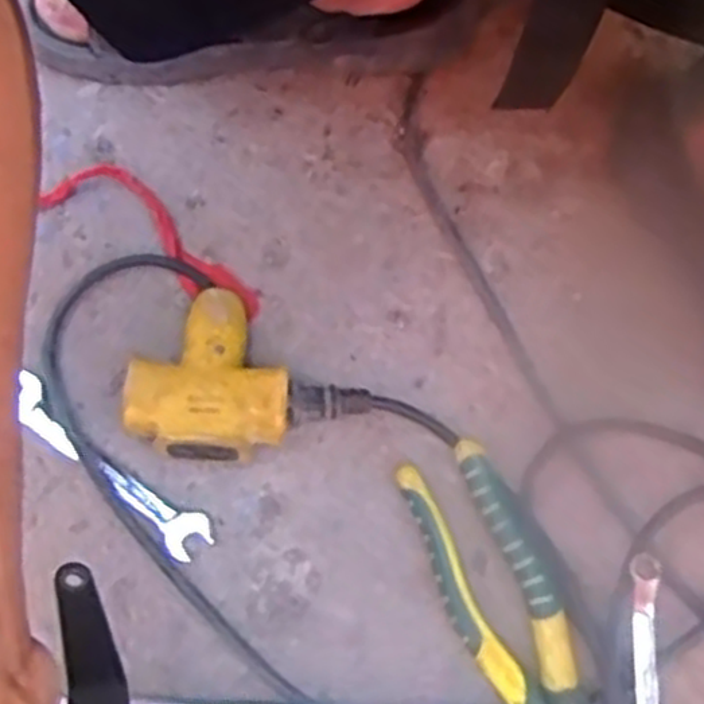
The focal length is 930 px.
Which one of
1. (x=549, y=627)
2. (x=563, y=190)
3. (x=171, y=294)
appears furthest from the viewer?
(x=563, y=190)

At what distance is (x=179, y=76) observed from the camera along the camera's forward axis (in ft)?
1.872

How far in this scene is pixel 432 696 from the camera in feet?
1.568

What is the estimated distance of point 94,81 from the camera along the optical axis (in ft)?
1.871

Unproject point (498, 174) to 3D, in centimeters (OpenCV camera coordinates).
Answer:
(9.1, -11.2, 57.6)

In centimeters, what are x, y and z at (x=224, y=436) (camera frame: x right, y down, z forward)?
(-6.5, 4.1, 47.3)

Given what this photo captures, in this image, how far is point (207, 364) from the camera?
18.90 inches

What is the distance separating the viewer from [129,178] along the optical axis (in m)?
0.545

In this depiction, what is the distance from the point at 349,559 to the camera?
0.496m

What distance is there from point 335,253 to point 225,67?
0.484ft

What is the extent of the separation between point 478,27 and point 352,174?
140 mm

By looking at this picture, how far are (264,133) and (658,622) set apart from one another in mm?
346

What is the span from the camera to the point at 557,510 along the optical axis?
0.516 meters

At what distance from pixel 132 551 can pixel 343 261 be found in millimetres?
196

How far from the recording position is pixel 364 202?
555 mm

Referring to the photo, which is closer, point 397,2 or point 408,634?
point 408,634

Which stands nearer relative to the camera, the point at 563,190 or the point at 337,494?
the point at 337,494

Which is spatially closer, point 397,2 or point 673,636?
point 673,636

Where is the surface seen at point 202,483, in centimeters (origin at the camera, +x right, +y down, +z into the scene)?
(-7.9, 6.8, 49.9)

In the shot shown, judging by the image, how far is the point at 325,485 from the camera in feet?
1.655

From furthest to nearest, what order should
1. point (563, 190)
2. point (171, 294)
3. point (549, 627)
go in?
1. point (563, 190)
2. point (171, 294)
3. point (549, 627)

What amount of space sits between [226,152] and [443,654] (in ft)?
1.009

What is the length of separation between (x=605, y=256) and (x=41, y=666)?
15.10 inches
